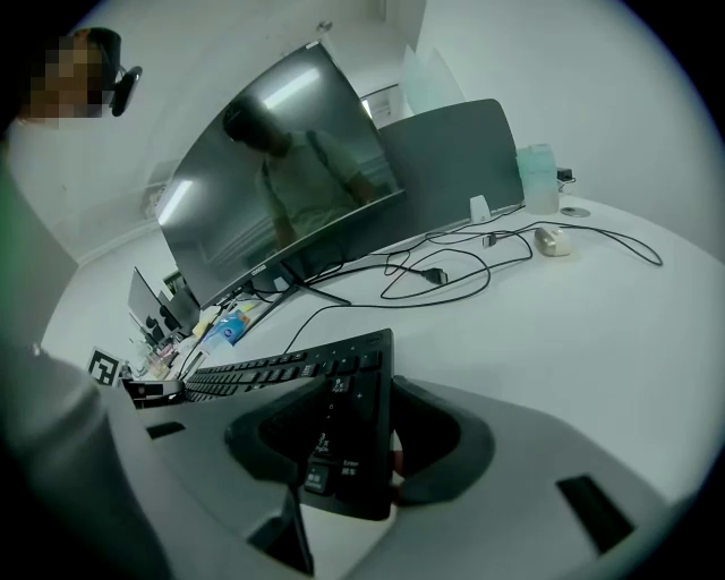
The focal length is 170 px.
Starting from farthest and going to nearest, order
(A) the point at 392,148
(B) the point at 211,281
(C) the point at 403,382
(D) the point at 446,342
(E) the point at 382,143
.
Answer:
(B) the point at 211,281
(A) the point at 392,148
(E) the point at 382,143
(D) the point at 446,342
(C) the point at 403,382

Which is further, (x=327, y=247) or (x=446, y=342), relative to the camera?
(x=327, y=247)

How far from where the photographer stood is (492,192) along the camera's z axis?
275 mm

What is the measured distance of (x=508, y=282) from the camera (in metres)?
0.155

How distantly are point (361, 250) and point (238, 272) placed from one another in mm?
286

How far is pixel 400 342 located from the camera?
6.61 inches

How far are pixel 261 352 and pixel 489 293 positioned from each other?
0.349 meters

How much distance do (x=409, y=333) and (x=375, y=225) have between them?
0.268m

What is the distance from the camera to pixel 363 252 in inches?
15.71

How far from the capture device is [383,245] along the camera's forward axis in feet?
1.257

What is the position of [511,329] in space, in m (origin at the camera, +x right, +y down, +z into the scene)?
(0.129, 0.031, 0.117)

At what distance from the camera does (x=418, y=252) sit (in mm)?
316

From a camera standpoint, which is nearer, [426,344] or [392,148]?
[426,344]

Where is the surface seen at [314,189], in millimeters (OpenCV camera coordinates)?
(-73, -164, 243)

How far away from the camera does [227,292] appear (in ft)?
1.173

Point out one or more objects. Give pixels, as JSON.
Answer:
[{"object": "keyboard", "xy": [283, 368]}]

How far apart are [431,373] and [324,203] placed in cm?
26.8

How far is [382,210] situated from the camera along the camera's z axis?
245mm
